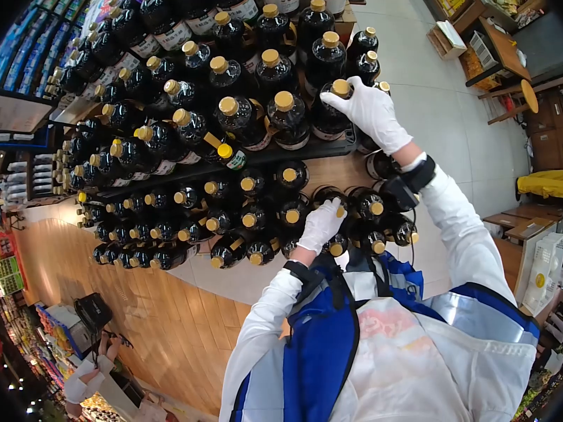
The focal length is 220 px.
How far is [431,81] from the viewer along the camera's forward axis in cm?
145.2

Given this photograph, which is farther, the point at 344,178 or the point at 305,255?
the point at 344,178

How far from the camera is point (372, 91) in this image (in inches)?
11.74

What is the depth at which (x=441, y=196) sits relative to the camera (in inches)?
10.84

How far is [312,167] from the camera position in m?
0.825

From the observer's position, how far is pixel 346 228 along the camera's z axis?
0.730m

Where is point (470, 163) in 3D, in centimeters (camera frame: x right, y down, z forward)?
(177.4, -44.3, 140.8)

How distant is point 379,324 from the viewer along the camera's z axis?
234 millimetres

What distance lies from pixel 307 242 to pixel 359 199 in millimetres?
235

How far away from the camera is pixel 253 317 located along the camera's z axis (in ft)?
1.253

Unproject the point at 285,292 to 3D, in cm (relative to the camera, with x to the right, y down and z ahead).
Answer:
(0.8, 16.8, 42.4)

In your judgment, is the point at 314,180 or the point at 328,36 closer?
the point at 328,36

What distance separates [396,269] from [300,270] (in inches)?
9.45

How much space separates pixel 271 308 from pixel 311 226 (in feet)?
0.714

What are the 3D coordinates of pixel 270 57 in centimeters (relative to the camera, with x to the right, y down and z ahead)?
(-2.4, -30.5, 34.9)

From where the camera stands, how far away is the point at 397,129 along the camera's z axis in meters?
0.294

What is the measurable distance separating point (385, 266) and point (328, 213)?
0.197m

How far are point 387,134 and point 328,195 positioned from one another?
1.084 ft

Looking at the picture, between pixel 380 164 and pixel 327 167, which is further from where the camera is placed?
pixel 327 167

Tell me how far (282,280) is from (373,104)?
1.259ft

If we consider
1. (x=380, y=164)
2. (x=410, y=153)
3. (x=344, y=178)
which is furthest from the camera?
(x=344, y=178)

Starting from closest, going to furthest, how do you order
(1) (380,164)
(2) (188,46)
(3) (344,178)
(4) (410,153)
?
1. (4) (410,153)
2. (2) (188,46)
3. (1) (380,164)
4. (3) (344,178)

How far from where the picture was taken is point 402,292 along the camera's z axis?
0.402 meters
